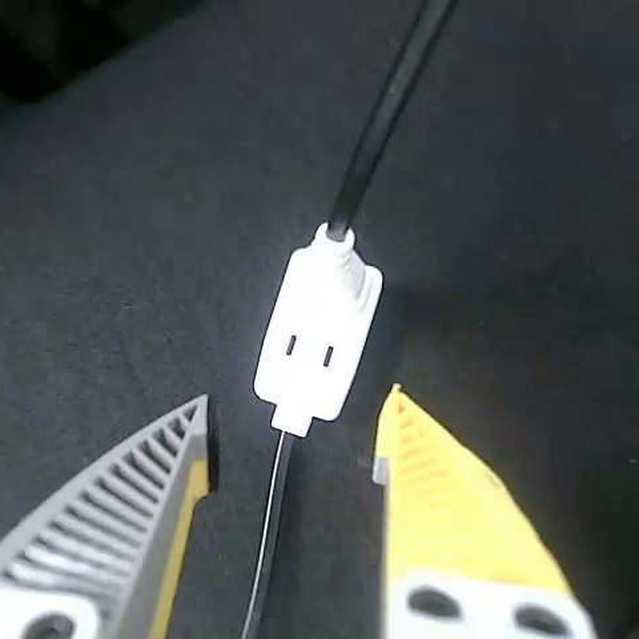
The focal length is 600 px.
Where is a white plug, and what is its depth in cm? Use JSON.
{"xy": [322, 313], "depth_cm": 17.5}
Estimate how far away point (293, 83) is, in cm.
20.9
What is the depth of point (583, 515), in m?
0.17
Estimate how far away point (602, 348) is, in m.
0.17
